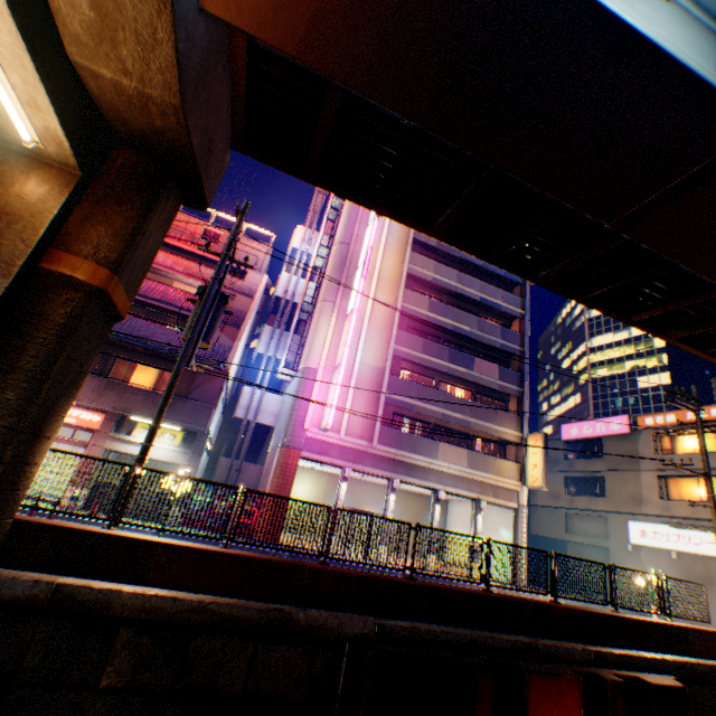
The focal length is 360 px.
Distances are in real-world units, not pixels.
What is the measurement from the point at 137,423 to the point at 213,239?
15.2m

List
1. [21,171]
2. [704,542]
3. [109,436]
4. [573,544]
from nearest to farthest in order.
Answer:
[21,171] < [109,436] < [704,542] < [573,544]

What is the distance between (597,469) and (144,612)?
1278 inches

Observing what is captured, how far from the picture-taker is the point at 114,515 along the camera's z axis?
726cm

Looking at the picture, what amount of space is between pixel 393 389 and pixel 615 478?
1981 cm

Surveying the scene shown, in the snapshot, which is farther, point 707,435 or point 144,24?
point 707,435

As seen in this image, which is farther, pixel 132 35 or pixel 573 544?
pixel 573 544

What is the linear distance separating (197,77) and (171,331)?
600 inches

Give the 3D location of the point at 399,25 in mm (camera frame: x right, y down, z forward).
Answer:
(517, -4100, 4410)

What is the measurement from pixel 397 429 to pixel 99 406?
51.5 ft

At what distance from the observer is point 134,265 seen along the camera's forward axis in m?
6.52

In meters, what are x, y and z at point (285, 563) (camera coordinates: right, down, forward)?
(-1.55, 4.40, 7.67)

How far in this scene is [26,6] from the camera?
12.8ft

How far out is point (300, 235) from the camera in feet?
93.9

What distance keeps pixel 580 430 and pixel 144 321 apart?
3371 cm

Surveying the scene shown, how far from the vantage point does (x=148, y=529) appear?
46.4 feet

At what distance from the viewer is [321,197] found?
103 feet

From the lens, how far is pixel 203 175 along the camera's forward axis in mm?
6855

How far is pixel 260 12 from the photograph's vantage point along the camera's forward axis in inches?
180

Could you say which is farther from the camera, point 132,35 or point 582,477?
point 582,477

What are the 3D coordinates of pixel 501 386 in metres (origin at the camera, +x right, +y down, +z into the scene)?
(9.81, 1.95, 24.44)

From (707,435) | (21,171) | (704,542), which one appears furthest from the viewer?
(707,435)

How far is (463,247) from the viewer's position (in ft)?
32.0
